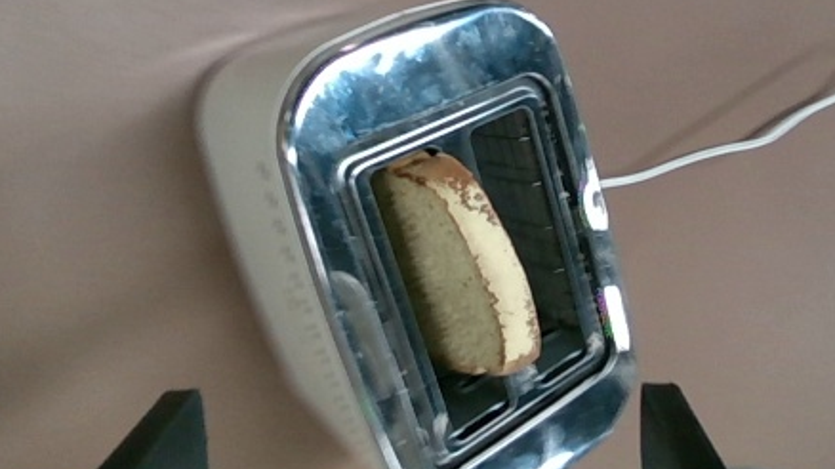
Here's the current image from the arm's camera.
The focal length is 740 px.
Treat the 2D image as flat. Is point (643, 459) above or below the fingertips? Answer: below
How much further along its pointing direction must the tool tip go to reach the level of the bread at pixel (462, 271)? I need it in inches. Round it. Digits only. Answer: 6
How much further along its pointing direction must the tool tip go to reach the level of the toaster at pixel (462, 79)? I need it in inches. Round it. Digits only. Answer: 7
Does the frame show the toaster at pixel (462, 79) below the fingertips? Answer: no
